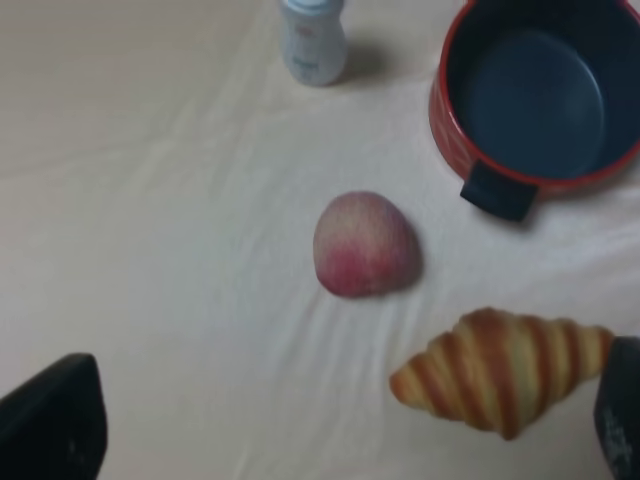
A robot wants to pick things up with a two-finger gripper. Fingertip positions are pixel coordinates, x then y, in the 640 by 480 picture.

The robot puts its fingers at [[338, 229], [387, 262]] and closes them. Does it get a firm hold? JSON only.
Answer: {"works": false, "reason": "too_narrow"}

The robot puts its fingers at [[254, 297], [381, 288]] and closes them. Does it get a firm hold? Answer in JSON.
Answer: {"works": false, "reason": "finger_hits_object"}

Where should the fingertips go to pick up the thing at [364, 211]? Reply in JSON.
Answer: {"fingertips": [[305, 214], [421, 278]]}

